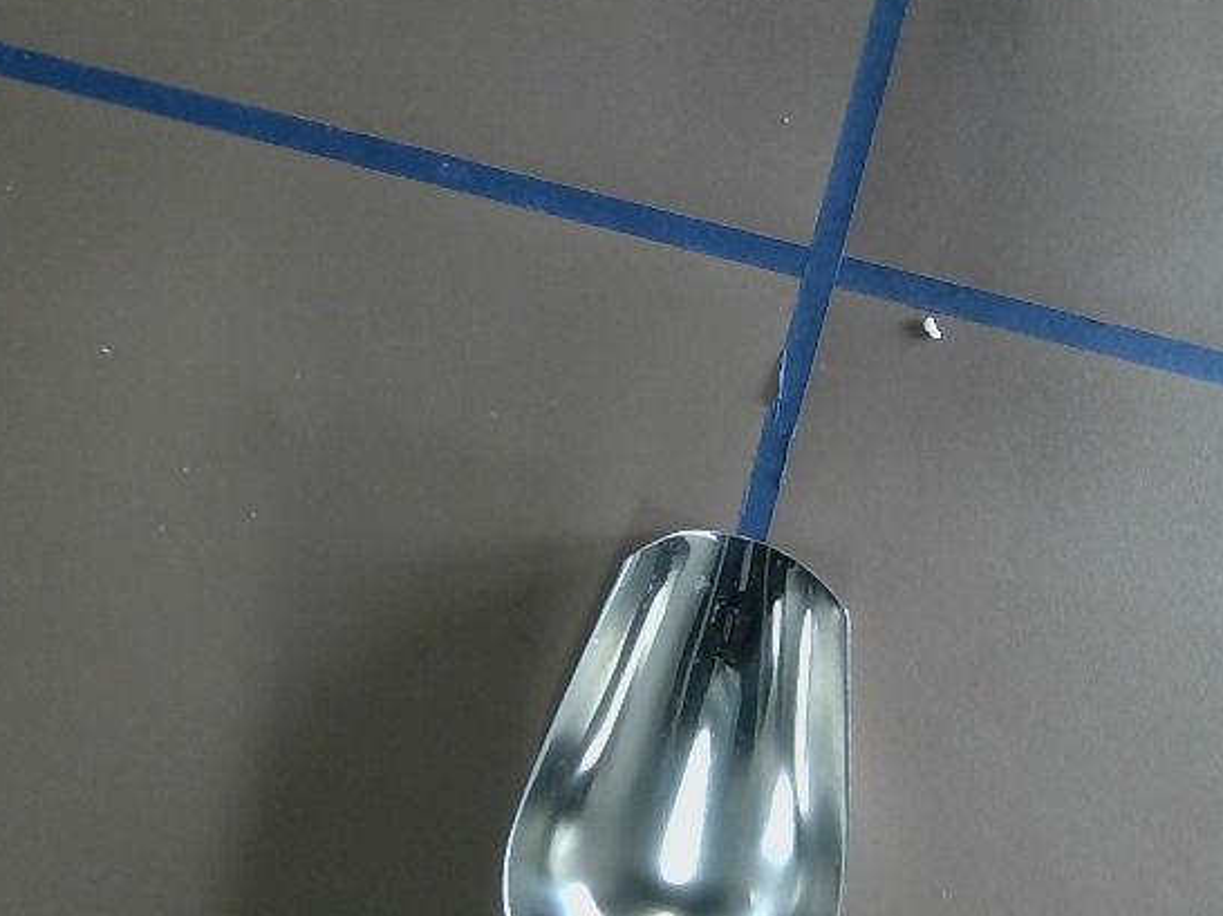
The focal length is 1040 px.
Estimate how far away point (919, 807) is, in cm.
33.7
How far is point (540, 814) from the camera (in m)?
0.307
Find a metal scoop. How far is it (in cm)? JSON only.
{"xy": [673, 885], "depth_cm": 31.1}
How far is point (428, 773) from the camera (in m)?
0.336
